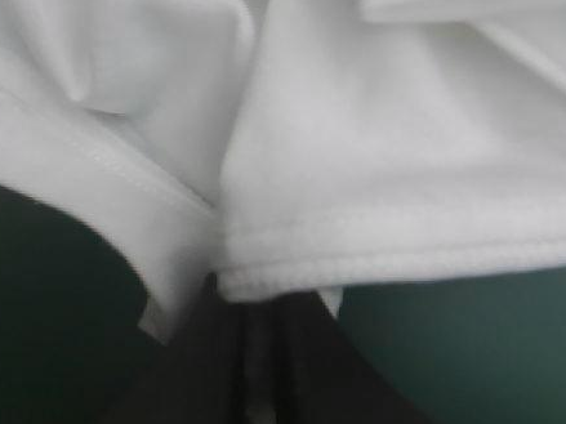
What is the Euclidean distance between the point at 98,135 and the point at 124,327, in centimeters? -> 4.4 cm.
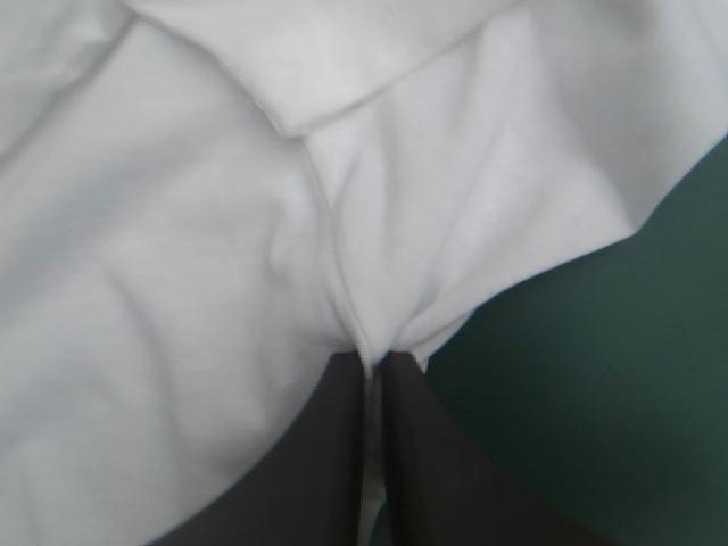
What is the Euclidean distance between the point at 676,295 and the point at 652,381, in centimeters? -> 2.3 cm.
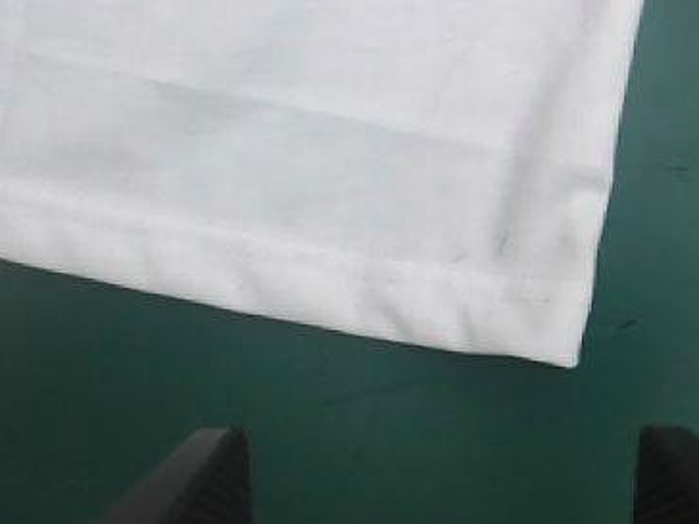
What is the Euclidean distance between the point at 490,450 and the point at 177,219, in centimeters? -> 10.2 cm.
